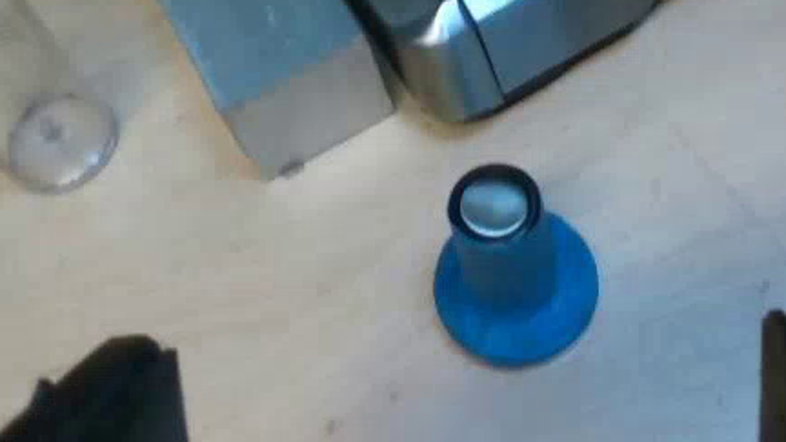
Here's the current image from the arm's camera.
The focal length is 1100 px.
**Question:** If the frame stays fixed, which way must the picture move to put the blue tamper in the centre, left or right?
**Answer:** left

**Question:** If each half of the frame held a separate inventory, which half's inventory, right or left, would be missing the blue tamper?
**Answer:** left

